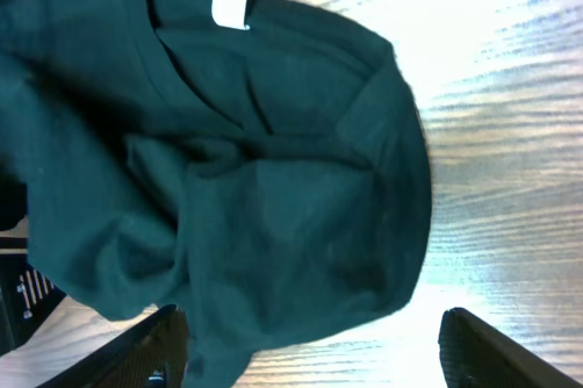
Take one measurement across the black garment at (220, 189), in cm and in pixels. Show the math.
True size ≈ 23.7 cm
Edge pixels: (27, 189), (429, 189)
Apparent size = 429 − 27 = 402 px
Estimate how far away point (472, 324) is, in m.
0.079
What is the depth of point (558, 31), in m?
0.194
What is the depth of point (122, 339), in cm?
7.3
